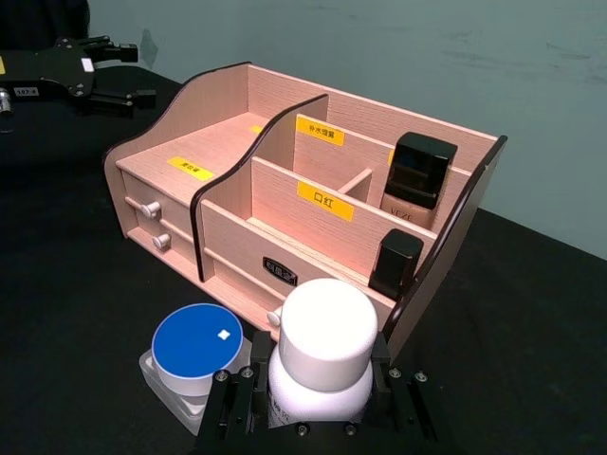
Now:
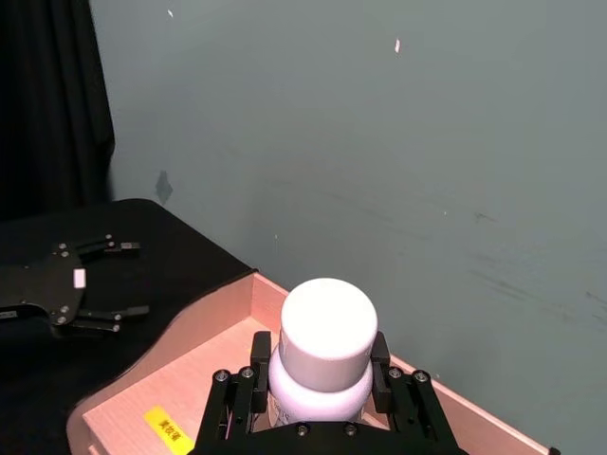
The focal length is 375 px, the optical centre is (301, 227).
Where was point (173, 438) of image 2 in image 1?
[194, 171]
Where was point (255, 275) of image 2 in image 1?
[249, 65]
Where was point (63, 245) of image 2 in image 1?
[65, 40]
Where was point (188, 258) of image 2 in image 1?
hidden
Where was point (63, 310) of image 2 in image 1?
[79, 86]
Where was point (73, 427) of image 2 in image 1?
[108, 169]
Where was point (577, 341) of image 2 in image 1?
[537, 96]
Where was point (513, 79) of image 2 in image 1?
out of view
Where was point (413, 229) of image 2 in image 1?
[393, 24]
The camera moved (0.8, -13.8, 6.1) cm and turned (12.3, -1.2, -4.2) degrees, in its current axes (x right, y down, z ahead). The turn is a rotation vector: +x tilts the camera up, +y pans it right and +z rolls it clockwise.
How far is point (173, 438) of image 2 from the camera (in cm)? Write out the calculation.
In image 1: (194, 171)
Lens distortion: small
With the camera's turn undone = (194, 171) rotated by (-12.3, 1.2, 4.2) degrees = (205, 245)
Shift in y = 245 - 438 = -193 px
Pixels from centre = 245 - 227 = 18 px
Depth = (focal length * move down - pixels from centre * move ahead) / shift = (375 * (-13.8) - 18 * 6.1) / (-193) = (-5175 - 109.8) / (-193) = -5284.8 / (-193) = 27.4 cm
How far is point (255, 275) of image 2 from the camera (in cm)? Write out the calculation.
In image 1: (249, 65)
Lens distortion: small
With the camera's turn undone = (249, 65) rotated by (-12.3, 1.2, 4.2) degrees = (268, 151)
Shift in y = 151 - 275 = -124 px
Pixels from centre = 151 - 227 = -76 px
Depth = (focal length * move down - pixels from centre * move ahead) / shift = (375 * (-13.8) - (-76) * 6.1) / (-124) = (-5175 - (-463.6)) / (-124) = -4711.4 / (-124) = 38.0 cm
